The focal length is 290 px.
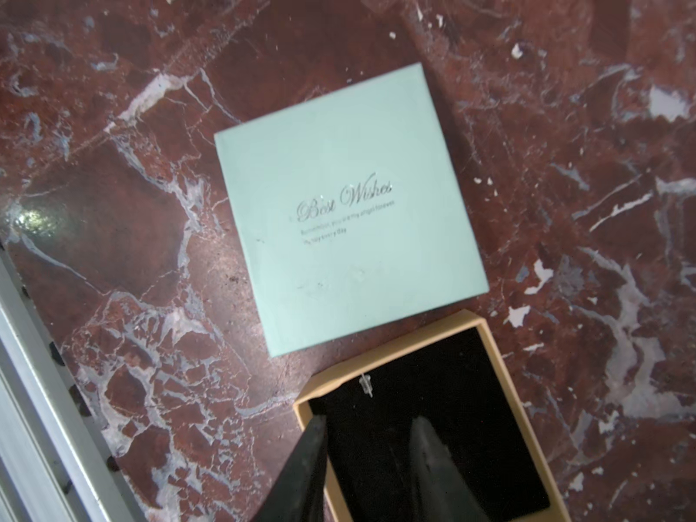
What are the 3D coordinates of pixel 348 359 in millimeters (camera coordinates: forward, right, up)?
(152, 1, -48)

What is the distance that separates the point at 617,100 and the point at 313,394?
19.8 cm

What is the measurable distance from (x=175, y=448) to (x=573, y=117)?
0.864ft

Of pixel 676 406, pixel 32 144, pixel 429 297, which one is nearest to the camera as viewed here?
pixel 429 297

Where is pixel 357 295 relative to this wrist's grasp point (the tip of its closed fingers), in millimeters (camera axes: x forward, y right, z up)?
(23, -3, 38)

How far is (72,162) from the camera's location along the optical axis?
0.568ft

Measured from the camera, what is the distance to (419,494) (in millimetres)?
80

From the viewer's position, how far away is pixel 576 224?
142 millimetres

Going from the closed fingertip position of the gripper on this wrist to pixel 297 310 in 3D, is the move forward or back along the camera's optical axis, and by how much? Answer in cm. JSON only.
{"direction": "forward", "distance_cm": 2.5}

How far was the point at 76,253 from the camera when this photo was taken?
171 mm

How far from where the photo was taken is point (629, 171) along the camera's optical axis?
13.9cm

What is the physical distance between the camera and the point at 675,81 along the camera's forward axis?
0.452 ft

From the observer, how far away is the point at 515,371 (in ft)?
0.471

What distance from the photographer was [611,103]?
141 mm

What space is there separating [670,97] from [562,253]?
9.1 centimetres

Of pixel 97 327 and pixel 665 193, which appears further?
pixel 97 327

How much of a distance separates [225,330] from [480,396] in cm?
12.9

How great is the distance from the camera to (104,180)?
171mm

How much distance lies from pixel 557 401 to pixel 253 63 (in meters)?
0.228

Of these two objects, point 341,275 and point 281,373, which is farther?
point 281,373

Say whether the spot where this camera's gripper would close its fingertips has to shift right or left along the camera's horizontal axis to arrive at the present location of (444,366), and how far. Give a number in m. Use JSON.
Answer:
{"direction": "right", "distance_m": 0.036}

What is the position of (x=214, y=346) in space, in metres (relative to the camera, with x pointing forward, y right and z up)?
(0.161, -0.070, -0.043)

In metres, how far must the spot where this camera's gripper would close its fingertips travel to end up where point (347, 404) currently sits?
0.038

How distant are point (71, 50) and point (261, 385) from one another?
203 mm

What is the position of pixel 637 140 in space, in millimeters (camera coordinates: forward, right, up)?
(139, 146, 57)

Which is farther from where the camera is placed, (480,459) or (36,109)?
(36,109)

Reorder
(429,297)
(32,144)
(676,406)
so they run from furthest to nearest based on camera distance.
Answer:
(32,144), (676,406), (429,297)
